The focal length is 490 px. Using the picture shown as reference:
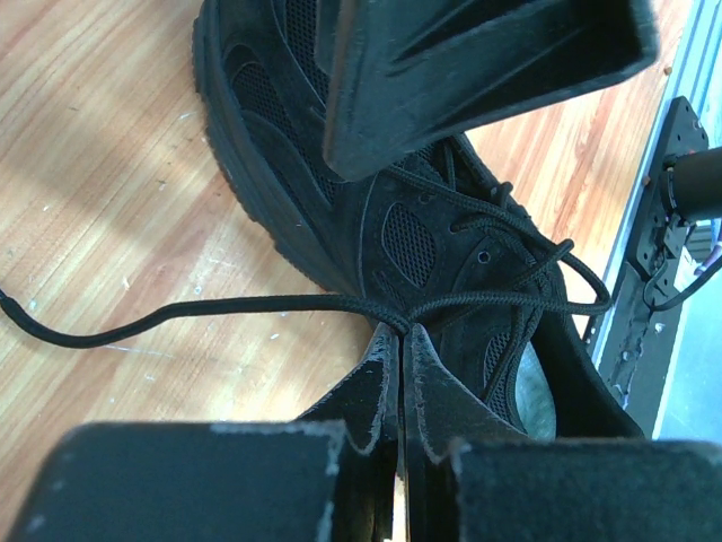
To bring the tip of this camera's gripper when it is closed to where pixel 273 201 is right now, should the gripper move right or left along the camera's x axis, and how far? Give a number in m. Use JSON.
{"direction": "left", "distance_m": 0.048}

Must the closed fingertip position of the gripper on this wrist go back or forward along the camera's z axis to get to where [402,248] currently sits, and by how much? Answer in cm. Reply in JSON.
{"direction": "forward", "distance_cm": 2.9}

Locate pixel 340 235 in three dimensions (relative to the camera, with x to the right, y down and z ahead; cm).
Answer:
(-0.8, -1.4, 19.0)

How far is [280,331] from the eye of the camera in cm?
23.3

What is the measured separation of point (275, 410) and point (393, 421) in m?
0.162

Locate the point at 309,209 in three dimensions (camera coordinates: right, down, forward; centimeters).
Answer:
(-2.0, -2.4, 19.6)

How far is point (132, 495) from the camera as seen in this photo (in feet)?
0.108

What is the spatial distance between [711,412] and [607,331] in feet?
0.664

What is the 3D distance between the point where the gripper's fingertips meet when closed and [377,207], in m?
0.052

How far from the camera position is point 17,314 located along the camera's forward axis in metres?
0.181

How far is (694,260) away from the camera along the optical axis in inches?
18.22

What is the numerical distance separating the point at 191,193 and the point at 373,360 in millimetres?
141

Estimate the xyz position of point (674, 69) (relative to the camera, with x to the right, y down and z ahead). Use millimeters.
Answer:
(317, -205, 465)

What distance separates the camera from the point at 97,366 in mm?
194

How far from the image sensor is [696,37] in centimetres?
49.8

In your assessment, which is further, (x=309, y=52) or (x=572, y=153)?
(x=572, y=153)

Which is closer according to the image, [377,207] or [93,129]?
[377,207]

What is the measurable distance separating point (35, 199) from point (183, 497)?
193mm

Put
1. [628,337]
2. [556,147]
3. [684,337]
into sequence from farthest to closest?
[684,337]
[628,337]
[556,147]

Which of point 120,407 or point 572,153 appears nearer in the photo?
point 120,407

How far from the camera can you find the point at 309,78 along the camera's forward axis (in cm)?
17.8

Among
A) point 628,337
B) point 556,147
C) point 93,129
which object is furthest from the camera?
point 628,337

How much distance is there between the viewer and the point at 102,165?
200mm

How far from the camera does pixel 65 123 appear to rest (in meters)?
0.194

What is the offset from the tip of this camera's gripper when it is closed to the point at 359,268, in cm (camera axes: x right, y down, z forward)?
(-1.3, -2.0, 4.2)

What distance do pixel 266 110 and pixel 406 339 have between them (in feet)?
0.357

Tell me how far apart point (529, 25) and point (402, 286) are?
10.1 centimetres
